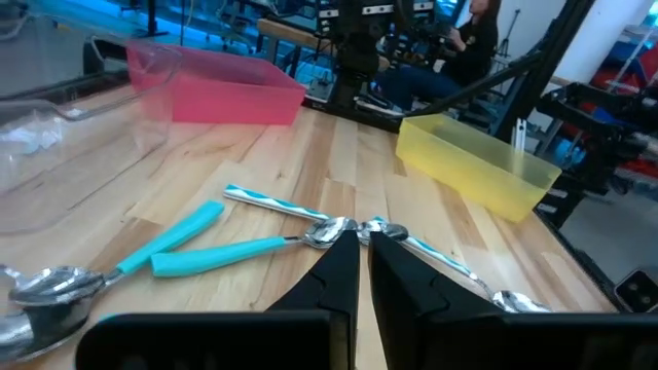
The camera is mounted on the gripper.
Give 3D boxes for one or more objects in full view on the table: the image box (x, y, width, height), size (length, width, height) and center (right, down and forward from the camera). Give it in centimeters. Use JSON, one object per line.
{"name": "teal handled spoon", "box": [9, 201, 215, 105], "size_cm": [14.9, 4.1, 1.5], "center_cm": [-14.2, 5.2, 25.5]}

